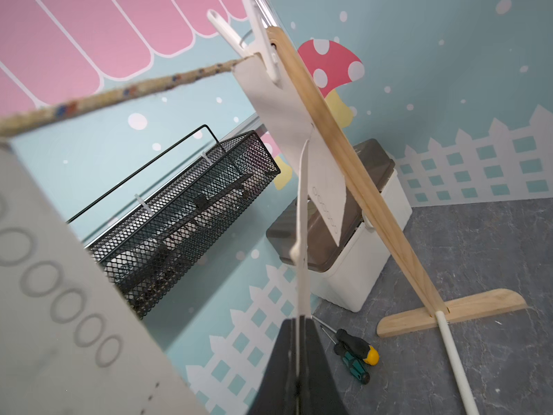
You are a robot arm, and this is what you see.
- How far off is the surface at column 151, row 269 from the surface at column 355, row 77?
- They're about 55.8 centimetres apart.
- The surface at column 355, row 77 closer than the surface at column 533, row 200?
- No
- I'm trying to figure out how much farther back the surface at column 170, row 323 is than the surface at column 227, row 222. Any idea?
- Close to 11.2 centimetres.
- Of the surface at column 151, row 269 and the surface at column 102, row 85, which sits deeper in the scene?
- I'd go with the surface at column 102, row 85.
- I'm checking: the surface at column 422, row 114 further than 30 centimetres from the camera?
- Yes
